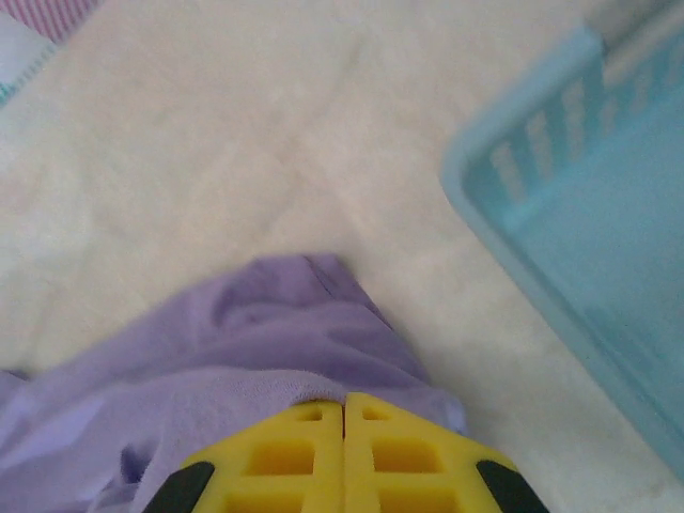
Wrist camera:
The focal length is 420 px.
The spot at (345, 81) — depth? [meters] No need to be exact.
0.27 m.
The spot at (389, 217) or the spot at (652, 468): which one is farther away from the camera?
The spot at (389, 217).
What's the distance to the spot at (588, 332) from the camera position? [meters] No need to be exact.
0.18 m.
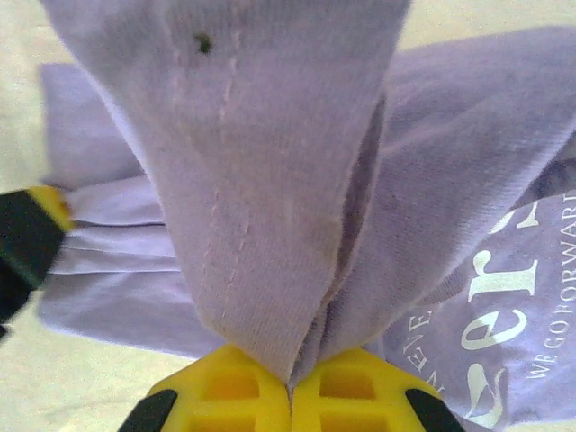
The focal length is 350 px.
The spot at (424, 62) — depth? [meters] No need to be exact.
0.18 m.
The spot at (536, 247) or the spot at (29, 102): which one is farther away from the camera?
The spot at (29, 102).
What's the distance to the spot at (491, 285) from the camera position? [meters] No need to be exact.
0.21 m.
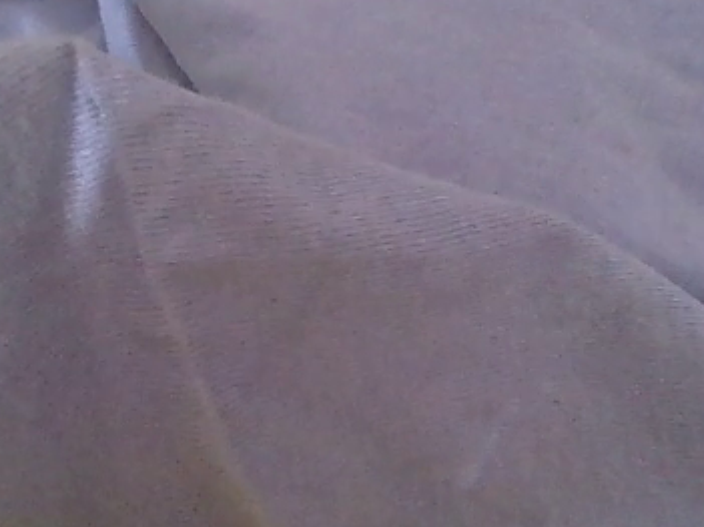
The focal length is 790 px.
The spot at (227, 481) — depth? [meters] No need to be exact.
0.08 m.
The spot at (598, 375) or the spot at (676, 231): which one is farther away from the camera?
The spot at (676, 231).
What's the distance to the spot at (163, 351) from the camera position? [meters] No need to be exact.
0.08 m.
